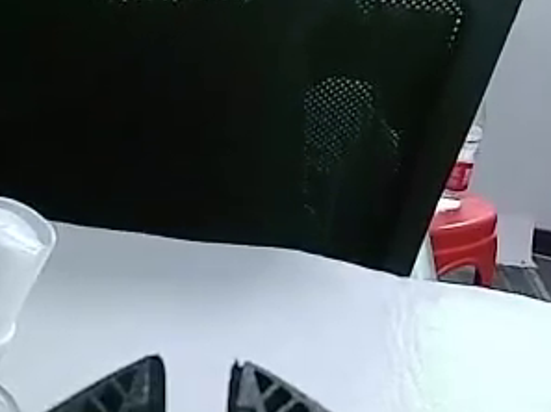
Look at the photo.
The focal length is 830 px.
The distance between the lens and the point at [36, 13] is 20 in.
Seen from the camera, of the point at [329, 403] and the point at [414, 67] the further one is the point at [414, 67].
Measured in 3D, the distance from the point at [344, 409] to the point at [36, 13] is 12 in.
